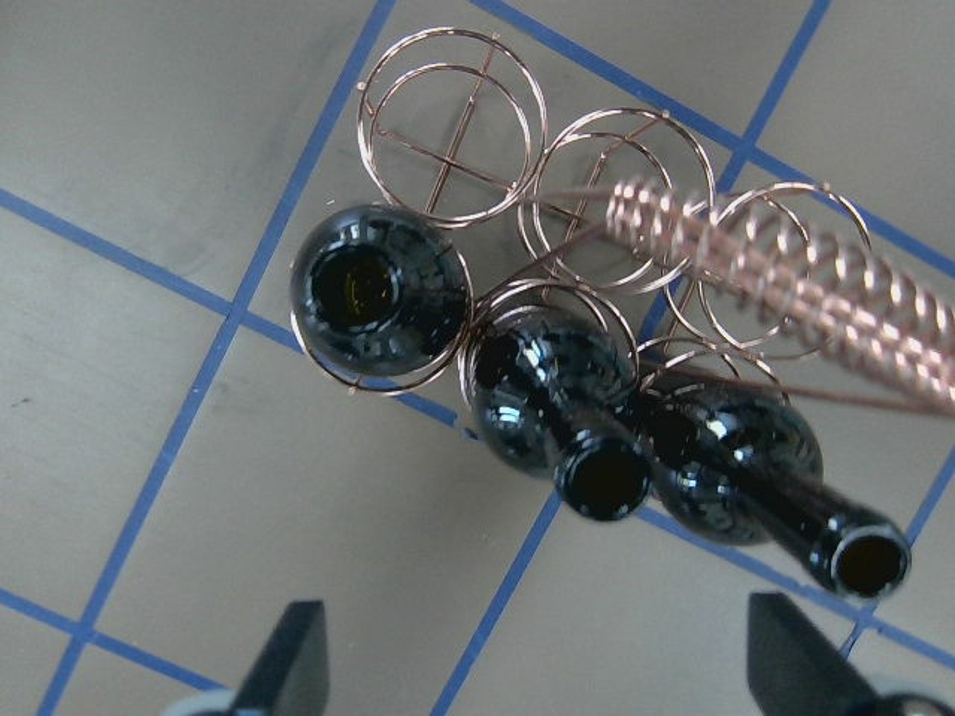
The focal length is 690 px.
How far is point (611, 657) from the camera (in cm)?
47.7
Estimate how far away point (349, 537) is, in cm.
45.6
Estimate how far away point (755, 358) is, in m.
0.451
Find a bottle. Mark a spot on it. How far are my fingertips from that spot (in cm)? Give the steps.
Where the fingertips would meet: at (533, 612), depth: about 16.0 cm
Bottle: at (379, 290), depth: about 26.2 cm
Forward = object depth - fingertip depth = 26.2 - 16.0 = 10.2 cm
Right of the fingertips: about -5.1 cm
Down from the fingertips: about -8.4 cm
Straight-line distance = sqrt(forward^2 + right^2 + down^2) = sqrt(10.2^2 + (-5.1)^2 + (-8.4)^2) = 14.2 cm
